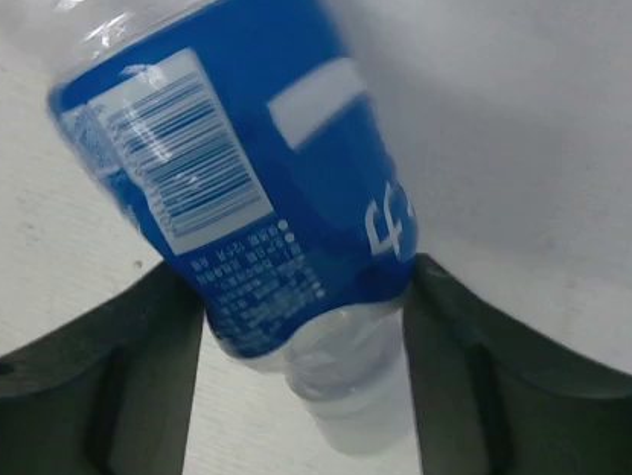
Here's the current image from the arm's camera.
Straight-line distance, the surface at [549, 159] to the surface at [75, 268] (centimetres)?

Roughly 15.2 cm

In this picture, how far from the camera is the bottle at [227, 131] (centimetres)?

Roughly 10.3 cm

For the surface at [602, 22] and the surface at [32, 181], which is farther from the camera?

The surface at [32, 181]

